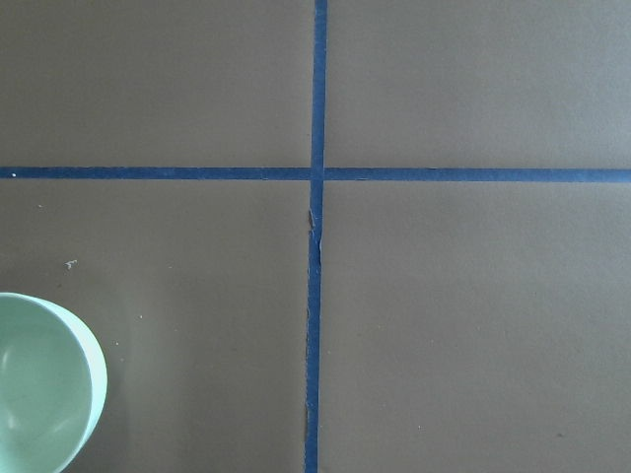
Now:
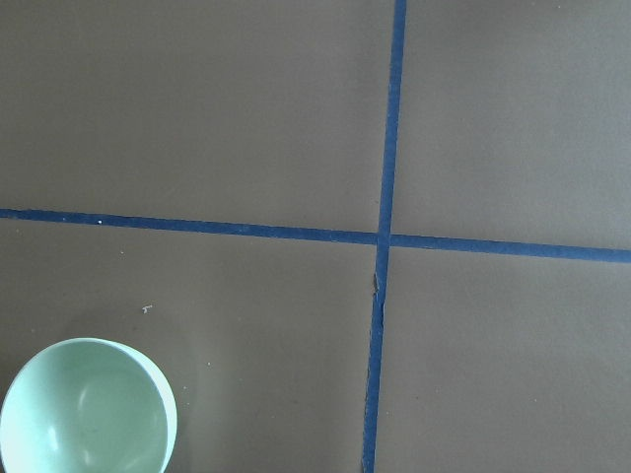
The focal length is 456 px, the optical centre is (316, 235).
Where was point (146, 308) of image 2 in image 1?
[70, 264]
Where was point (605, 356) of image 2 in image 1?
[546, 278]
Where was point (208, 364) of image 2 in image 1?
[140, 316]
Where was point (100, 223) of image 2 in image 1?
[13, 176]
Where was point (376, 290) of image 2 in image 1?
[311, 227]
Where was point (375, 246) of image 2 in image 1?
[308, 182]
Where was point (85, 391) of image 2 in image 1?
[7, 354]
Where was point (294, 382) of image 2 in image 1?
[231, 329]
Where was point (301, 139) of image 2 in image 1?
[224, 73]
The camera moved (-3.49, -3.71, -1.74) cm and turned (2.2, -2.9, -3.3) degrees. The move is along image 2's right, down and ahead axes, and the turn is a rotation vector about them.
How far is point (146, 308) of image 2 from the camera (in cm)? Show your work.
Match in image 1: (70, 264)
Lens distortion: small
Without the rotation = (70, 264) rotated by (-2.2, 2.9, 3.3) degrees = (97, 267)
Disparity in x = 97 − 146 = -49 px
Pixels from centre = 97 − 316 = -219 px
Depth = (focal length × move right − pixels from centre × move ahead) / disparity = (456 × (-3.49) − (-219) × (-1.74)) / (-49) = (-1591.44 − 381.06) / (-49) = -1972.5 / (-49) = 40.3 cm
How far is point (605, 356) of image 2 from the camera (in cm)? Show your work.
Match in image 1: (546, 278)
Lens distortion: small
Without the rotation = (546, 278) rotated by (-2.2, 2.9, 3.3) degrees = (573, 311)
Disparity in y = 311 − 356 = -45 px
Pixels from centre = 311 − 235 = 76 px
Depth = (focal length × move down − pixels from centre × move ahead) / disparity = (456 × (-3.71) − 76 × (-1.74)) / (-45) = (-1691.76 − (-132.24)) / (-45) = -1559.52 / (-45) = 34.7 cm
